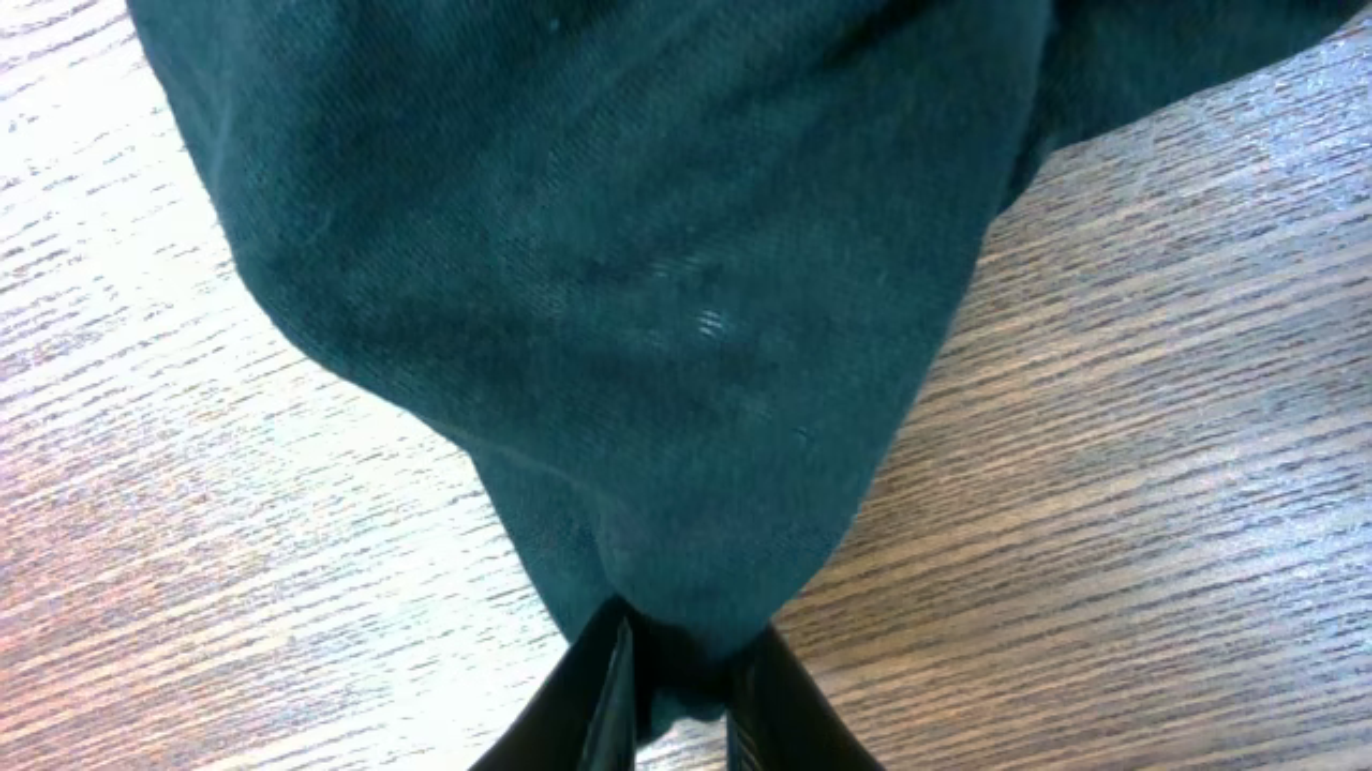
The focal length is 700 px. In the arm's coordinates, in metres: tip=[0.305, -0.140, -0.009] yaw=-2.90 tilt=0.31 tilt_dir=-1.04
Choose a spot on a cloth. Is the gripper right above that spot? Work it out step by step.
Cloth: at (607, 215)
Going straight down, the gripper lands at: (681, 615)
Gap right in the picture ≈ -0.007 m
Gap up in the picture ≈ 0.055 m
Picture right, in the arm's axes = (cos(yaw), sin(yaw)) = (cos(-2.90), sin(-2.90)) = (-0.971, -0.239)
Picture up, in the arm's axes = (-sin(yaw), cos(yaw)) = (0.239, -0.971)
Move = gap right × picture right + gap up × picture up = -0.007 × (-0.971, -0.239) + 0.055 × (0.239, -0.971) = (0.020, -0.052) m
Goal = tip + move = (0.305, -0.140) + (0.020, -0.052) = (0.325, -0.192) m
Length of the move = √(0.020² + (-0.052)²) = 0.056 m
Lined up (within 0.02 m)? 0.056 ≥ 0.02, so no
